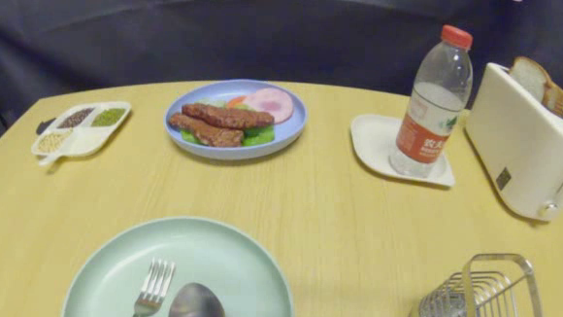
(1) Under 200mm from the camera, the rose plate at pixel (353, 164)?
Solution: This image doesn't seem to have a rose plate in it.
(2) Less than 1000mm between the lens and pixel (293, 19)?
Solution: yes
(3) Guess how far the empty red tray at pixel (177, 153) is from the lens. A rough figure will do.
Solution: I don't see the empty red tray anywhere in the frame.
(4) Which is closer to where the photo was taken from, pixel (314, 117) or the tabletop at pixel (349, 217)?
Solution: the tabletop at pixel (349, 217)
